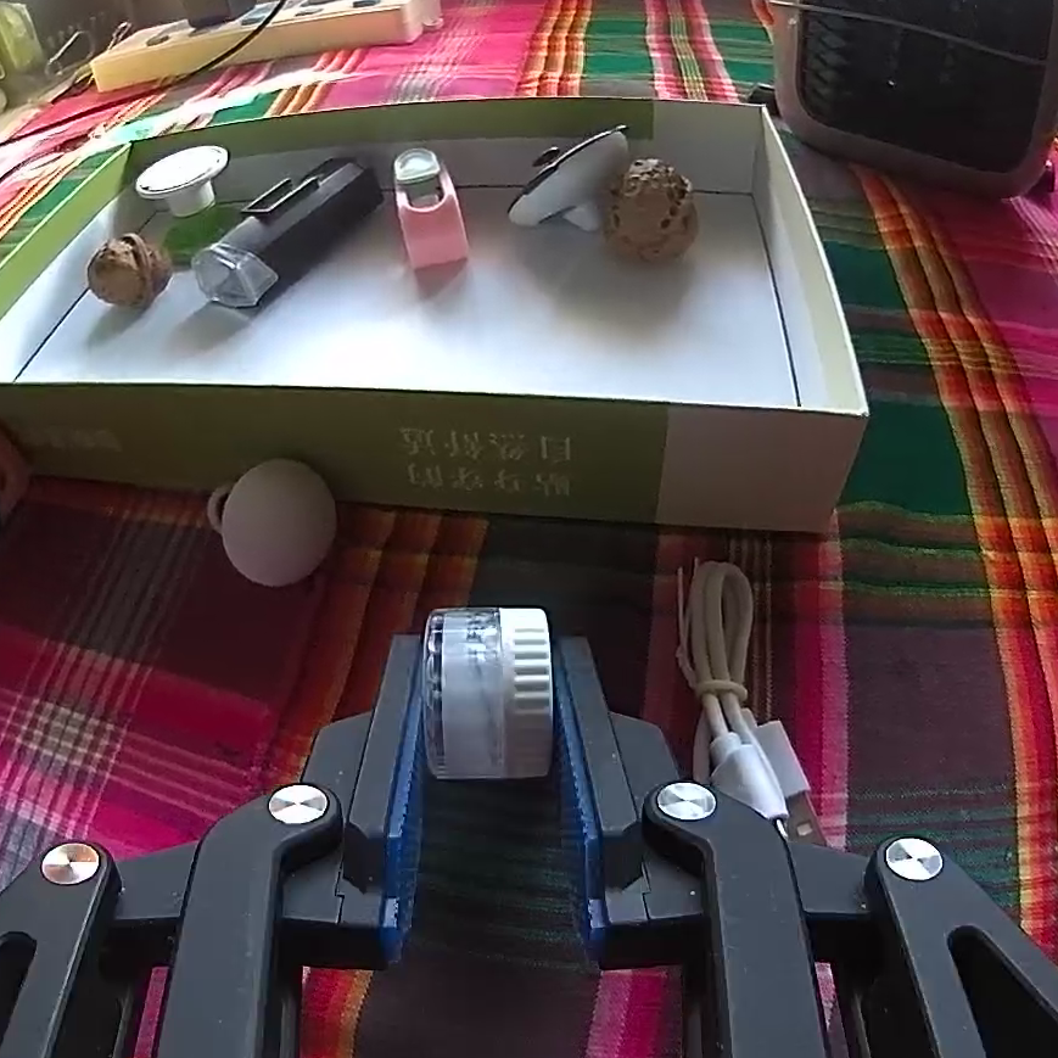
If both were the same real size, which would look smaller in the photo: the power strip or the white knob? Answer: The power strip.
Sliding a ruler held flat across the picture from its bottom edge upward, which of the white knob or the power strip does the ruler reach first? Answer: The white knob.
From the viewpoint of someone looking back toward the camera, is the power strip on their right or left? Answer: Right.
In a nearest-first ordering of the power strip and the white knob by distance from the camera, would placing the white knob first be wrong or correct? Answer: Correct.
